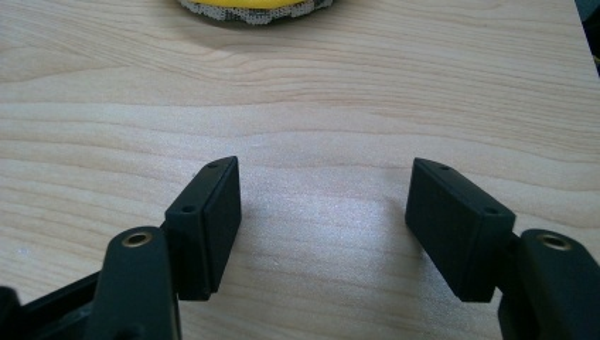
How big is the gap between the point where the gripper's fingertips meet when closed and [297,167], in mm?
13

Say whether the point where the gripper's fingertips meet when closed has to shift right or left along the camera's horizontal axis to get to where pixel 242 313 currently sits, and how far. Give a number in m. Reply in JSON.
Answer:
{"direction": "left", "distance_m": 0.026}

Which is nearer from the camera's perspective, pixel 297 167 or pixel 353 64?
pixel 297 167

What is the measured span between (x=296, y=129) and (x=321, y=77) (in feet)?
0.103

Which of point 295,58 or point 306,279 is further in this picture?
point 295,58

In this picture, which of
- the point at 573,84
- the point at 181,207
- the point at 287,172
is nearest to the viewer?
the point at 181,207

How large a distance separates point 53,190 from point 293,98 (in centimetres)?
9.8

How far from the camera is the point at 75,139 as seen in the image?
4.81 inches

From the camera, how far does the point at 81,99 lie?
0.433ft

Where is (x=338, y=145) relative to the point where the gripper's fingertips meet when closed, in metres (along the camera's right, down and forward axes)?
(0.007, -0.016, 0.009)

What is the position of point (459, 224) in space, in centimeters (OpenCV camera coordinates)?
(3.7, 1.3, 7.0)

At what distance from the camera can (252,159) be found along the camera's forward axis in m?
0.118

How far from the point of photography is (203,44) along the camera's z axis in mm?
149

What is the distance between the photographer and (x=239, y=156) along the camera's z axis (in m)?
0.119

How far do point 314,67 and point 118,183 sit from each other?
95 millimetres

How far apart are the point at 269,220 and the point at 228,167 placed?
29mm

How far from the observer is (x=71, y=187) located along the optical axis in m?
0.112

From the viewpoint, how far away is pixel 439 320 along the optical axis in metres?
0.092

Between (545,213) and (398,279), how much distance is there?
0.061m

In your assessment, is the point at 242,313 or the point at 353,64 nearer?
the point at 242,313

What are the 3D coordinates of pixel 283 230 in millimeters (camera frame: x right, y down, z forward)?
(-5, 21, 105)

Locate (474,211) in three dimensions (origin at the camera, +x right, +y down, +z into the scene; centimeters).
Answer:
(3.8, 0.9, 6.6)

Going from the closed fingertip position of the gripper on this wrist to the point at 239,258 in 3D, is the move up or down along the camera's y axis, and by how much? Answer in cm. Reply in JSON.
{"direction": "down", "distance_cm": 2.2}

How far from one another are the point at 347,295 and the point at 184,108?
0.097 m

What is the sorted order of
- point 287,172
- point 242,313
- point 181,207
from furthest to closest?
point 287,172 → point 242,313 → point 181,207

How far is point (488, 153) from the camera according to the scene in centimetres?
12.1

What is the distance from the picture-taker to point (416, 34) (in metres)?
0.154
